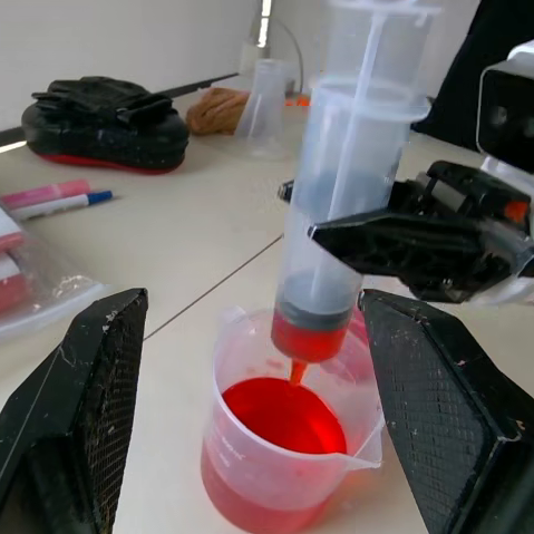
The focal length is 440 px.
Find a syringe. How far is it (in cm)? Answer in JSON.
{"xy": [367, 99], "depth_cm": 15.3}
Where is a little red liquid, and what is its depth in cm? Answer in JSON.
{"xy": [285, 414], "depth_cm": 27.8}
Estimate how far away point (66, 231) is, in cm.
47.2
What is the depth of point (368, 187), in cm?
17.0
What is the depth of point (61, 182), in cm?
55.3
